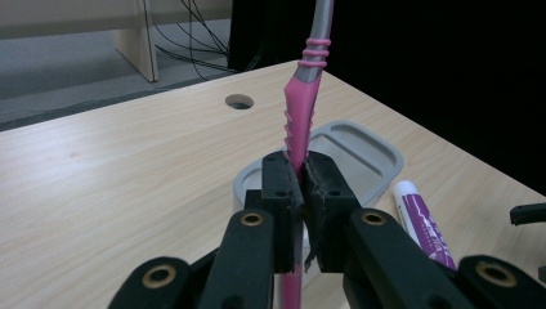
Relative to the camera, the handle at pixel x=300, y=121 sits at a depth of 9.7cm.
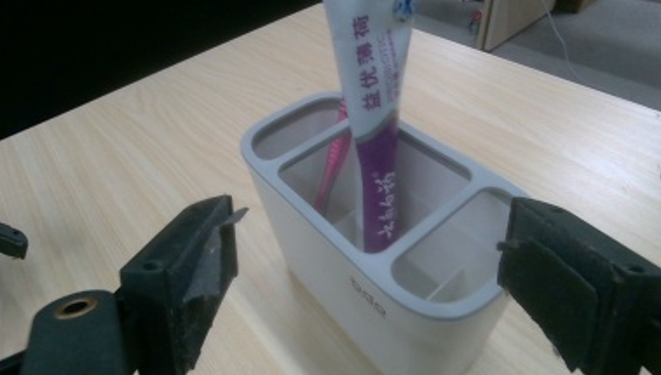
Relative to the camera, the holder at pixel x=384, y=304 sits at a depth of 14.4cm.
